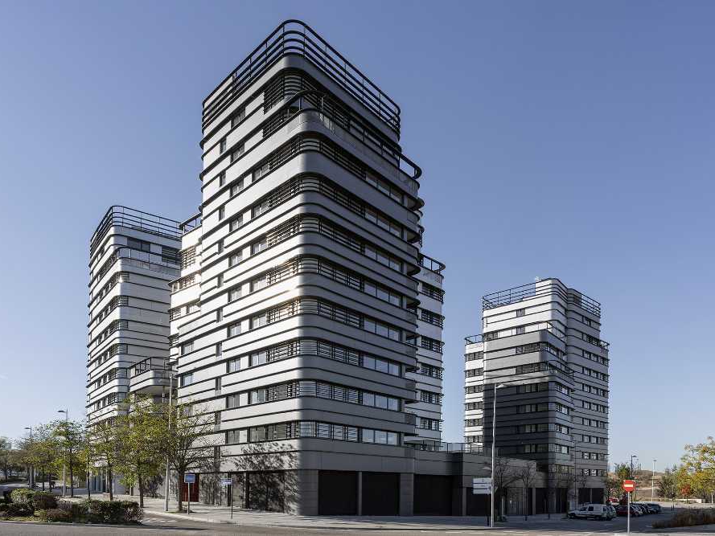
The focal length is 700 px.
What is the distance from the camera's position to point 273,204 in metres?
58.2

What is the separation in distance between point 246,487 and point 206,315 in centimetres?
1648

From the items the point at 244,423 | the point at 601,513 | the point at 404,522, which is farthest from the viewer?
the point at 601,513

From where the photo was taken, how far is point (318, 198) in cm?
5492

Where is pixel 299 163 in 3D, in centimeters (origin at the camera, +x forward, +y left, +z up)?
(5527, 460, 830)

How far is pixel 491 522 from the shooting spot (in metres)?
49.3

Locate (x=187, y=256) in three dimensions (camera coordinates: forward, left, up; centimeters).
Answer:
(7620, 1862, 124)

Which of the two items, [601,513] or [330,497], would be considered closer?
[330,497]

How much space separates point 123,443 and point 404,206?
1268 inches

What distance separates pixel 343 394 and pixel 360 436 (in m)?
3.88

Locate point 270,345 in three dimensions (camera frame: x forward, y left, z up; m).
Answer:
(55.49, 6.93, -6.22)

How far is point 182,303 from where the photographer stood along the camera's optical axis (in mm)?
74133

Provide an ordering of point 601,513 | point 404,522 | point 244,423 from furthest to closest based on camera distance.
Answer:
point 601,513 > point 244,423 > point 404,522

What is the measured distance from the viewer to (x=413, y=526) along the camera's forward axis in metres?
43.8

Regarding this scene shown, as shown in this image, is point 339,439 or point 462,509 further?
point 462,509

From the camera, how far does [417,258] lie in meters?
66.9

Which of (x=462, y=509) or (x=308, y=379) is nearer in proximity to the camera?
(x=308, y=379)

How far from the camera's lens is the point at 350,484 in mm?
54280

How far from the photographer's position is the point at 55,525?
33881 mm

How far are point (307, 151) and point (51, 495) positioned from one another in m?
30.4

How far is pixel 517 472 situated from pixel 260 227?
4066cm

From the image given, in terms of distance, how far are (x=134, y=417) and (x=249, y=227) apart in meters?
19.0

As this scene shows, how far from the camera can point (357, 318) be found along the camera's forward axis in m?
57.7
